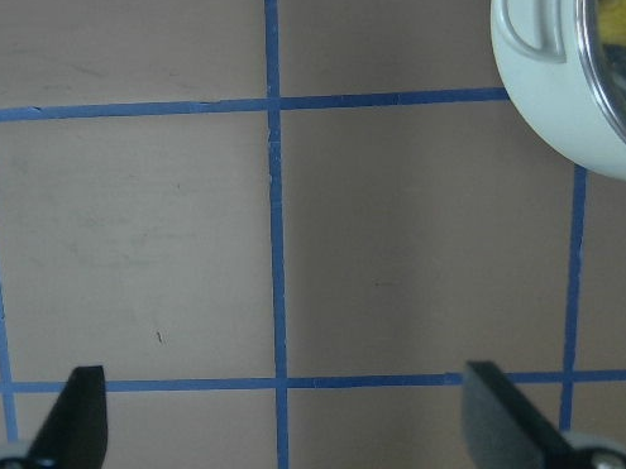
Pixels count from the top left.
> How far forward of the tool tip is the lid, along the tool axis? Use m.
Approximately 0.21 m
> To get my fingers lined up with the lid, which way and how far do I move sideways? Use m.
Right: 0.23 m
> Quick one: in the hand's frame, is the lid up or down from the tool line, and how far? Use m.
Up: 0.13 m
